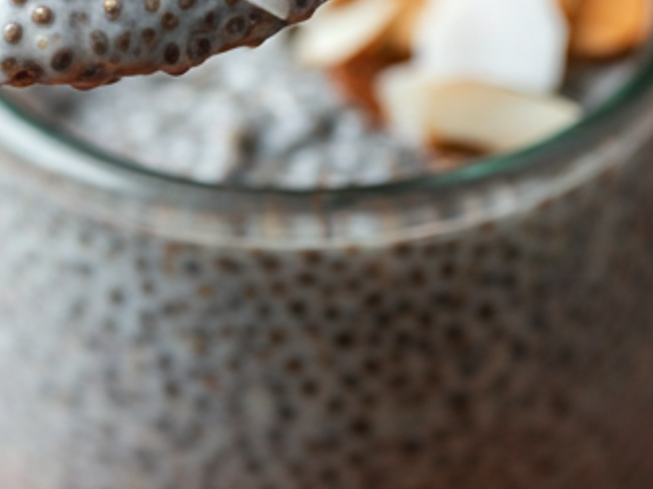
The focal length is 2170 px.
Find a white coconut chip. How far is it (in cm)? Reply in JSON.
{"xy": [492, 31], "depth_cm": 21.1}
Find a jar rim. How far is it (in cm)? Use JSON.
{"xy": [468, 174], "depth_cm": 18.2}
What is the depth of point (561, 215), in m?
0.19
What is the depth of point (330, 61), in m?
0.21
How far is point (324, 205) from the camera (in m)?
0.18
